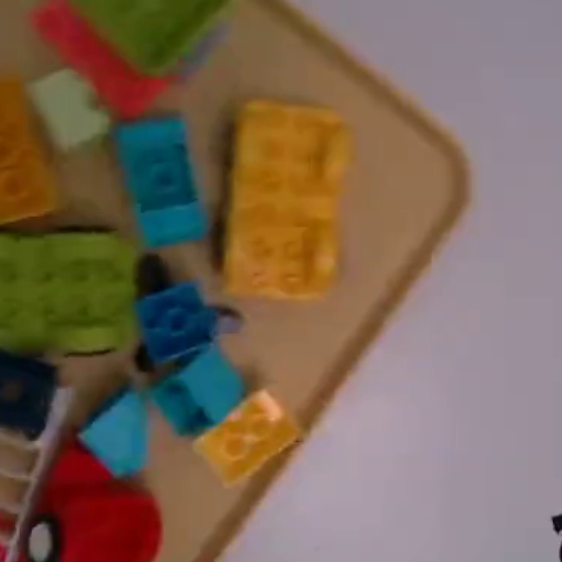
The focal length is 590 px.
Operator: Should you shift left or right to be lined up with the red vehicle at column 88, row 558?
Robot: Left, that's it.
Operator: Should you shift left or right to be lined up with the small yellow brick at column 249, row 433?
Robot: Left, that's it.
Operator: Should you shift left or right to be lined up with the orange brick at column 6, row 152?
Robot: Left, that's it.
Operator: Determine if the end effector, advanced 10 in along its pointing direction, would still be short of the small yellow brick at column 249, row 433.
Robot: no
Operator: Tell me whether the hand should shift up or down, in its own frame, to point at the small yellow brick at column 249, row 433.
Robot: It's down in the gripper's frame.
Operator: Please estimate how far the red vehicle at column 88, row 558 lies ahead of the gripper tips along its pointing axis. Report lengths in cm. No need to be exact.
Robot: I'd say 13 cm.
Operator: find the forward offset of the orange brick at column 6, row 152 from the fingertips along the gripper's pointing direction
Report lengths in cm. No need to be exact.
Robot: It's 21 cm.
